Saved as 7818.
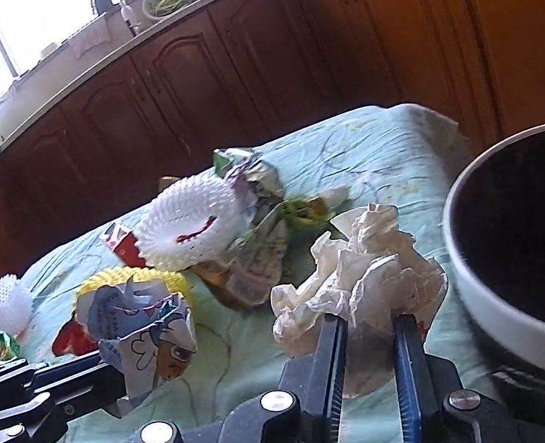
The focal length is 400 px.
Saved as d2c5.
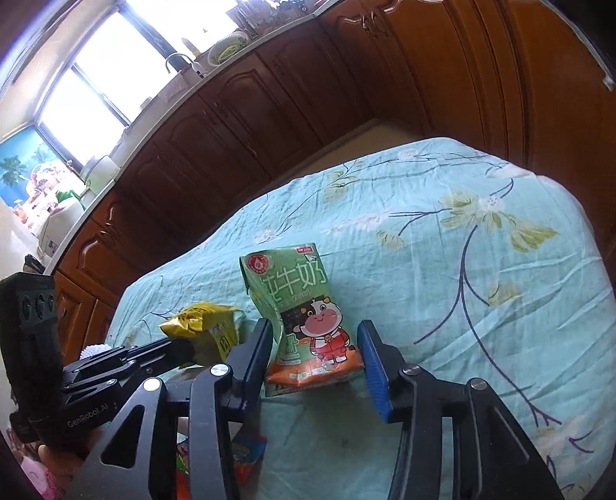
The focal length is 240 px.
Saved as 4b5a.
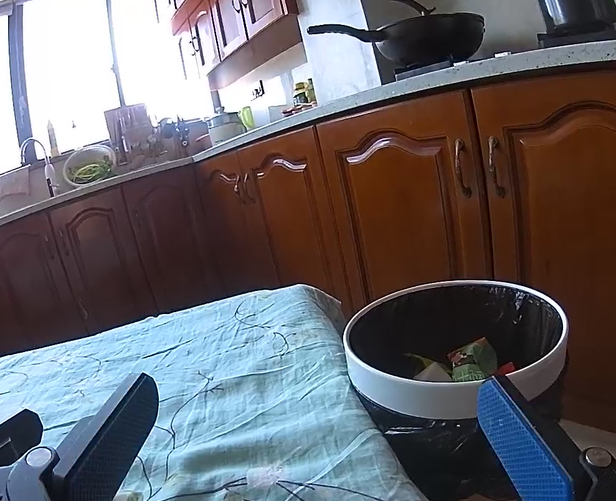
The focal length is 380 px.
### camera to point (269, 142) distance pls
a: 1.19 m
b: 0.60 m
a: 1.19 m

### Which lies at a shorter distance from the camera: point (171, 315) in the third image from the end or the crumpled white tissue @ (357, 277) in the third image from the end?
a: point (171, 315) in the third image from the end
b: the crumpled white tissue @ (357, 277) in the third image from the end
b: the crumpled white tissue @ (357, 277) in the third image from the end

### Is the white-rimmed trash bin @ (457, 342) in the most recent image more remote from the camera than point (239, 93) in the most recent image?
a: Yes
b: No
b: No

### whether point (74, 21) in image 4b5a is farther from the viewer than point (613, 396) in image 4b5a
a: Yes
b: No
a: Yes

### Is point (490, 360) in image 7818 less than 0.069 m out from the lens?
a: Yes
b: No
b: No

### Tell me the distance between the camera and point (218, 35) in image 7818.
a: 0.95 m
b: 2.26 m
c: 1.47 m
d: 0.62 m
c: 1.47 m

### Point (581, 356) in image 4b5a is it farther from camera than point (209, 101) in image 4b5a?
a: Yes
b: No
b: No

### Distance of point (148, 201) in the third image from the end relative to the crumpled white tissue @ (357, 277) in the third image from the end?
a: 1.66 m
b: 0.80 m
a: 1.66 m

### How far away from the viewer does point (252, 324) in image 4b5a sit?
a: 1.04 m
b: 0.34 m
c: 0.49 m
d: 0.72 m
c: 0.49 m

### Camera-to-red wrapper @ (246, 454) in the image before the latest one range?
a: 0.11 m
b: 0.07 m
a: 0.11 m

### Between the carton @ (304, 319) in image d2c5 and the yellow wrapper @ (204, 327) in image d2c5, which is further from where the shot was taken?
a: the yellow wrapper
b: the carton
a: the yellow wrapper

